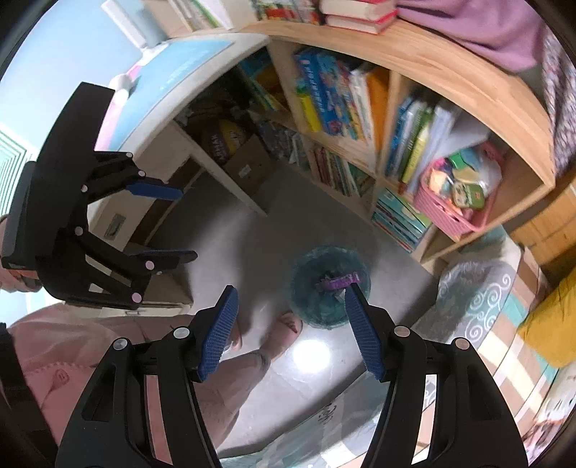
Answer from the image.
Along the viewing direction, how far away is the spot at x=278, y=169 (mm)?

1065 mm

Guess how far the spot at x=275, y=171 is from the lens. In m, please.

1.067 m

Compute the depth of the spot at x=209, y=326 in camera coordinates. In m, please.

0.075 m

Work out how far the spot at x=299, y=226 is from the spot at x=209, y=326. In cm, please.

90.8 cm

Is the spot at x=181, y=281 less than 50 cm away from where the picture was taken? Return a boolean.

false

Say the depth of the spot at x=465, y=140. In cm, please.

26.2 cm

